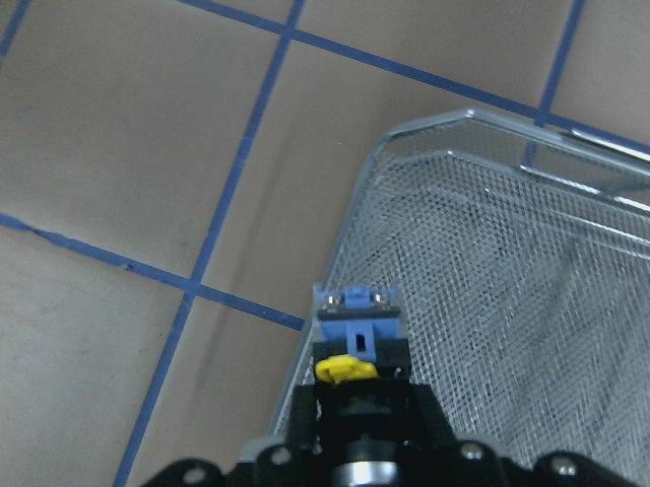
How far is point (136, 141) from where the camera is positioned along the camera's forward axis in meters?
0.409

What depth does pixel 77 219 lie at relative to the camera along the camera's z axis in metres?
0.402

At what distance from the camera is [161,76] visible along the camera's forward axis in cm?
41.4

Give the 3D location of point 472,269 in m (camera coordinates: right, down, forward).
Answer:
(0.117, 0.024, 0.386)

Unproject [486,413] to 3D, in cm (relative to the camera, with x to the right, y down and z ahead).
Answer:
(12.4, 13.8, 37.3)

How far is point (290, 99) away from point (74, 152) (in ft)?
0.636

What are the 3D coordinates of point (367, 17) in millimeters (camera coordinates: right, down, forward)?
(32, -199, 418)

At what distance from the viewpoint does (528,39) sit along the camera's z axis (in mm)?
415

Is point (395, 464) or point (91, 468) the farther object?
point (91, 468)

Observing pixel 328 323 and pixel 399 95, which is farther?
pixel 399 95

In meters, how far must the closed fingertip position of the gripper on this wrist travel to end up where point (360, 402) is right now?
0.021

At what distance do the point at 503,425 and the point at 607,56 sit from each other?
33.1 centimetres

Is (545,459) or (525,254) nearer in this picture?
(545,459)

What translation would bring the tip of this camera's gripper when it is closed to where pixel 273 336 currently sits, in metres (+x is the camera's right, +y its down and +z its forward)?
(-0.058, 0.020, 0.232)

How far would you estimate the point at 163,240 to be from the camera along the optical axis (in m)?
0.400

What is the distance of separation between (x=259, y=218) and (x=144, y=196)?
101mm

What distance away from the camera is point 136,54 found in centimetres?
41.6

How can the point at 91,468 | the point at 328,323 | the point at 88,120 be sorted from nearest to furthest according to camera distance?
the point at 328,323, the point at 91,468, the point at 88,120

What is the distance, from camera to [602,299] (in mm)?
382

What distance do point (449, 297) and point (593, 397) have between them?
0.139 metres

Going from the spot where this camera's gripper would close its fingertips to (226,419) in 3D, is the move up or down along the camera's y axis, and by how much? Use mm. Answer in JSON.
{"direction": "down", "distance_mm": 88}

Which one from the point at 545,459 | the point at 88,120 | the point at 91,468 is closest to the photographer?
the point at 545,459

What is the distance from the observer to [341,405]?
0.141 m

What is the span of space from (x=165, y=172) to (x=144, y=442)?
22.6 centimetres

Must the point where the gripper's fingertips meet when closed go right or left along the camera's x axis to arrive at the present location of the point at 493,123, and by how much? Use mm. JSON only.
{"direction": "right", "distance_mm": 66}

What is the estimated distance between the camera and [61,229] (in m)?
0.402

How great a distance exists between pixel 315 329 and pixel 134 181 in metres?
0.303
